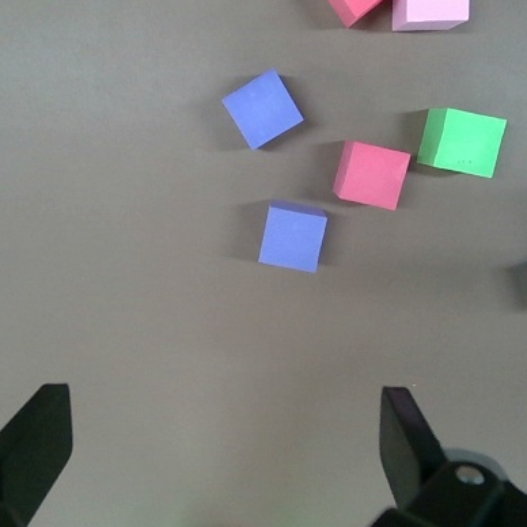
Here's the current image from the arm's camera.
(1) Along the horizontal axis of the image, is the green cube at (461, 143) left or right of the light blue block at (264, 110)?
Solution: right
(2) Is 60 cm of forward travel too little to carry the fingertips to the point where they line up with the light blue block at (264, 110)?
Solution: no
(3) Retreating from the green cube at (461, 143): gripper down or up in the image?
Solution: down
(4) Would a 20 cm forward shift leave the gripper's fingertips beyond the green cube at (461, 143)?
Solution: no
(5) Which vertical direction in the frame moves the gripper toward the light blue block at (264, 110)?
Solution: up
